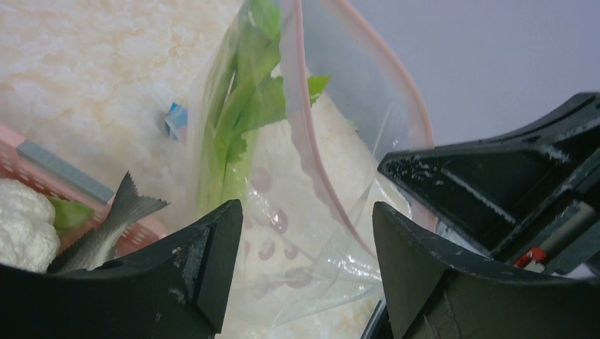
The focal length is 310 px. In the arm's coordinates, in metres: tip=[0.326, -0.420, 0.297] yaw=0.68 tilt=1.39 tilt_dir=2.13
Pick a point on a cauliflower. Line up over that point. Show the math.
Cauliflower: at (30, 241)
Spot straight below the gripper: (170, 278)
Error right in the picture ≈ -0.127 m
Error up in the picture ≈ 0.009 m
Picture right, in the arm's axes = (cos(yaw), sin(yaw)) = (cos(0.68), sin(0.68)) = (0.778, 0.629)
Picture up, in the arm's axes = (-sin(yaw), cos(yaw)) = (-0.629, 0.778)
Move = error right × picture right + error up × picture up = -0.127 × (0.778, 0.629) + 0.009 × (-0.629, 0.778) = (-0.104, -0.073) m
Goal = tip + move = (0.326, -0.420) + (-0.104, -0.073) = (0.222, -0.493) m
Length of the move = √((-0.104)² + (-0.073)²) = 0.127 m
Lined up to begin with (within 0.02 m)? 0.127 ≥ 0.02, so no
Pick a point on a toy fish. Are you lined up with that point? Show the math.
Toy fish: at (93, 250)
Spot straight below the gripper: (170, 278)
Error right in the picture ≈ -0.083 m
Error up in the picture ≈ 0.005 m
Picture right, in the arm's axes = (cos(yaw), sin(yaw)) = (cos(0.68), sin(0.68)) = (0.778, 0.629)
Picture up, in the arm's axes = (-sin(yaw), cos(yaw)) = (-0.629, 0.778)
Move = error right × picture right + error up × picture up = -0.083 × (0.778, 0.629) + 0.005 × (-0.629, 0.778) = (-0.068, -0.048) m
Goal = tip + move = (0.326, -0.420) + (-0.068, -0.048) = (0.258, -0.468) m
Length of the move = √((-0.068)² + (-0.048)²) = 0.083 m
Lined up (within 0.02 m)? 0.083 ≥ 0.02, so no
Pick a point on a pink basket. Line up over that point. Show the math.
Pink basket: at (30, 165)
Spot straight below the gripper: (170, 278)
Error right in the picture ≈ -0.148 m
Error up in the picture ≈ 0.073 m
Picture right, in the arm's axes = (cos(yaw), sin(yaw)) = (cos(0.68), sin(0.68)) = (0.778, 0.629)
Picture up, in the arm's axes = (-sin(yaw), cos(yaw)) = (-0.629, 0.778)
Move = error right × picture right + error up × picture up = -0.148 × (0.778, 0.629) + 0.073 × (-0.629, 0.778) = (-0.161, -0.036) m
Goal = tip + move = (0.326, -0.420) + (-0.161, -0.036) = (0.165, -0.456) m
Length of the move = √((-0.161)² + (-0.036)²) = 0.165 m
Lined up to begin with (within 0.02 m)? 0.165 ≥ 0.02, so no
